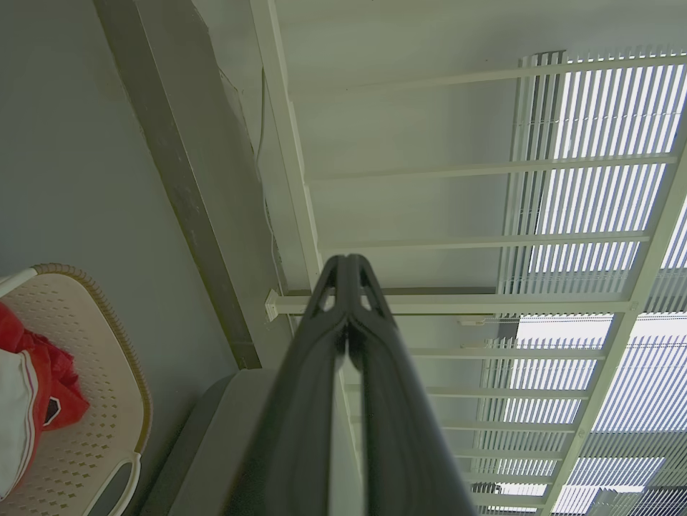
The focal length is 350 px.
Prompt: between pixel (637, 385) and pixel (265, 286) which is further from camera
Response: pixel (637, 385)

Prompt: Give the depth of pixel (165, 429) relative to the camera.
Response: 67.8 centimeters

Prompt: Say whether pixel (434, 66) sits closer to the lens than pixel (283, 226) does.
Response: yes

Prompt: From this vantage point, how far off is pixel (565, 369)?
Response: 112.2 centimeters

